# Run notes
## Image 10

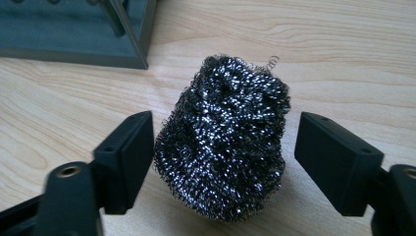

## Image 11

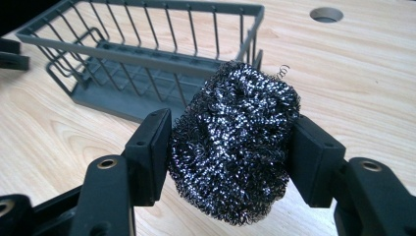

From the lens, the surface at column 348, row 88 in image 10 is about 13.5 centimeters away.
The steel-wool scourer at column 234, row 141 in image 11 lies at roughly 7.7 centimeters from the camera.
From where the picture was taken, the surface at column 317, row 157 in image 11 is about 7.1 centimeters away.
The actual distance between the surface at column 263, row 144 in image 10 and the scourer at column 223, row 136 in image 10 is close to 1.6 centimeters.
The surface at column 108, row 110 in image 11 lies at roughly 26.1 centimeters from the camera.
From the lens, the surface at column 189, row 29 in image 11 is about 36.5 centimeters away.
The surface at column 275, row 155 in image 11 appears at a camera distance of 7.9 centimeters.
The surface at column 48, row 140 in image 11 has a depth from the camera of 25.6 centimeters.
